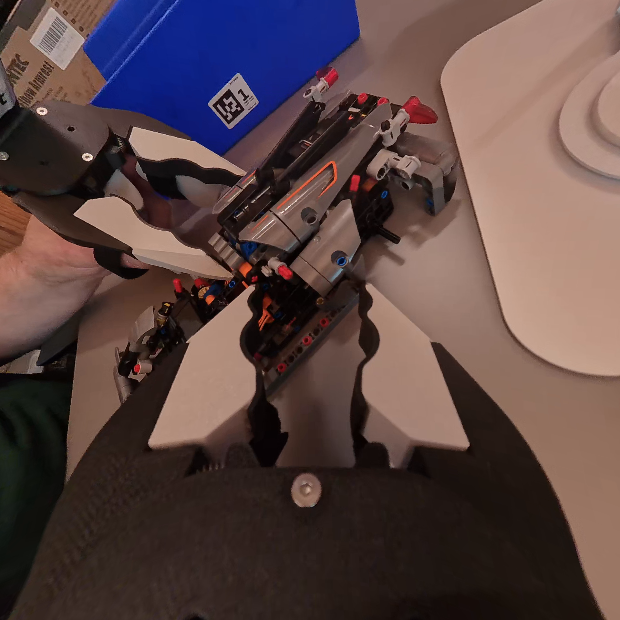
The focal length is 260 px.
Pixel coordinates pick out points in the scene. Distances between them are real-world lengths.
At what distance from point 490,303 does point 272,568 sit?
0.463 ft

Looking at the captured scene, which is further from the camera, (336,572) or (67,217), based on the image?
(67,217)

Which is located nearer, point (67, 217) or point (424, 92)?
point (67, 217)

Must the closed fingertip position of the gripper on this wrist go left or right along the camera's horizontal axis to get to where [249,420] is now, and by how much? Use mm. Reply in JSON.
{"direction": "left", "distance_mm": 17}

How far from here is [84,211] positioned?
162mm

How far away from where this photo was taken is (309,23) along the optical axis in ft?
0.72

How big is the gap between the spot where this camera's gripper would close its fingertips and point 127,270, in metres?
0.17

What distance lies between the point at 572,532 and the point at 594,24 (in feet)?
0.83

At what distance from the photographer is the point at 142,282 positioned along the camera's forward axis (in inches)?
11.52

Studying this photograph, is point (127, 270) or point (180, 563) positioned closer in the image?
point (180, 563)

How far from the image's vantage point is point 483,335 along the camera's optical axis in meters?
0.13

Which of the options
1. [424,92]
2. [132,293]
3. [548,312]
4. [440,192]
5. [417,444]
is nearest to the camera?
[417,444]

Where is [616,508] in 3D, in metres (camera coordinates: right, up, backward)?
(0.111, -0.072, -0.095)

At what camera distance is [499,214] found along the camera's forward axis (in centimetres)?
13.9

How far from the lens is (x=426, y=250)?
156 millimetres

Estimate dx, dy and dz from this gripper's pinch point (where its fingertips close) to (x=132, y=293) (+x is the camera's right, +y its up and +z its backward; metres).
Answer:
(-0.201, 0.004, -0.142)

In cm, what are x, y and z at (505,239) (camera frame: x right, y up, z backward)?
(10.1, 3.6, -13.4)

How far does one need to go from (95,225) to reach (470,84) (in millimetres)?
258

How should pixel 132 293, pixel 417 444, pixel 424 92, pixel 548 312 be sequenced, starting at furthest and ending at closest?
pixel 132 293 → pixel 424 92 → pixel 548 312 → pixel 417 444

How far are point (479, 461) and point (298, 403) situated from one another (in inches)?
4.65

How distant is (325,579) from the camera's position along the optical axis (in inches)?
1.55

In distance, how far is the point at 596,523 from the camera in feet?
0.31

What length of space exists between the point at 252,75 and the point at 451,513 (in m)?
0.33

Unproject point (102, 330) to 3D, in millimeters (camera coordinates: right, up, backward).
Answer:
(-241, -23, -302)

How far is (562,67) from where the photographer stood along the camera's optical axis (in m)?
0.15

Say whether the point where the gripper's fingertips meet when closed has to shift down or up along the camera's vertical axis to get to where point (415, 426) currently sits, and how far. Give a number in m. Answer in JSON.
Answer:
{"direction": "down", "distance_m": 0.044}

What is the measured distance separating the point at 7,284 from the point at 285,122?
31.3 centimetres
